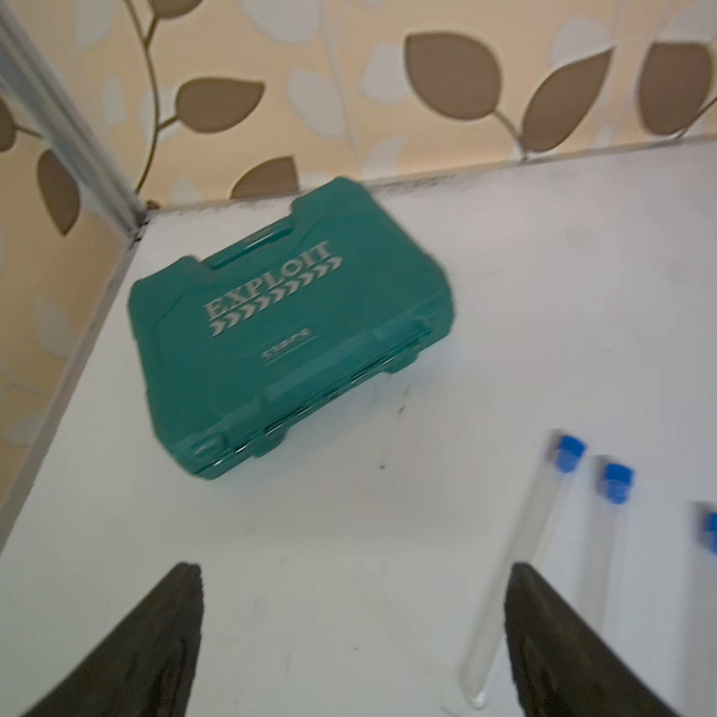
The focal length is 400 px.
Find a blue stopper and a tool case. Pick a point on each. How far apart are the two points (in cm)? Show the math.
Blue stopper: pixel (567, 454), depth ≈ 26.4 cm
Tool case: pixel (265, 327), depth ≈ 30.9 cm
Gap in the image plane ≈ 22.5 cm
Depth gap = 30.9 − 26.4 = 4.5 cm
Distance = √(gap in the image plane² + depth gap²) = √(22.5² + 4.5²) = 22.9 cm
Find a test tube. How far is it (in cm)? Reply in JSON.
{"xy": [711, 633], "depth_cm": 21.5}
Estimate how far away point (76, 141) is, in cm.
45.6
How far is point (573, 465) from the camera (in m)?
0.263
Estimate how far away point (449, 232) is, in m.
0.403
